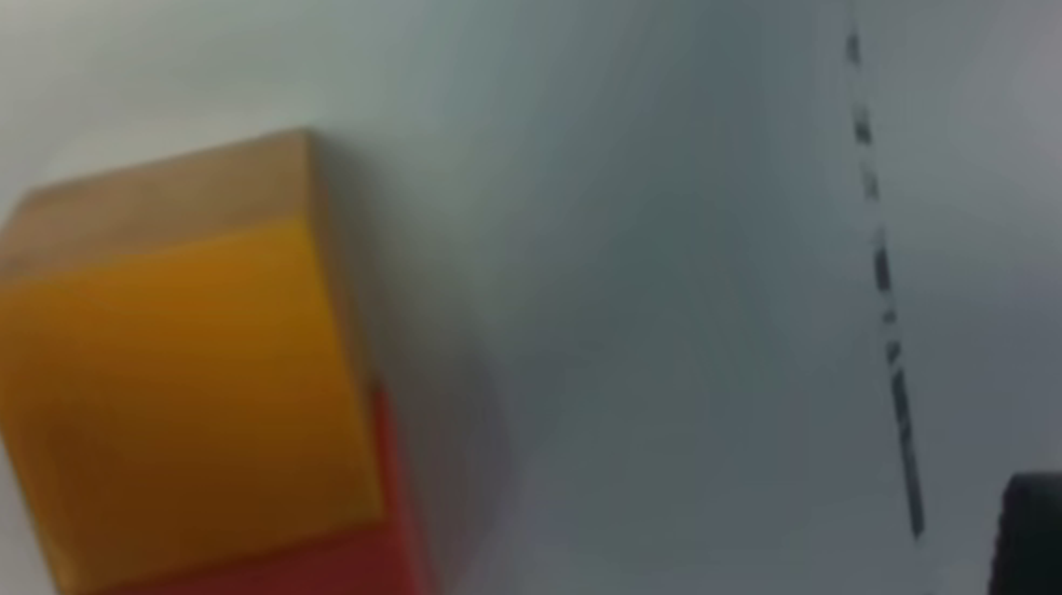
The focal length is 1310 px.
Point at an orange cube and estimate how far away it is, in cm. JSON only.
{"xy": [160, 328], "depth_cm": 14.9}
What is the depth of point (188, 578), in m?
0.159
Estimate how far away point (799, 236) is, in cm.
19.7
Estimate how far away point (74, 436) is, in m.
0.152
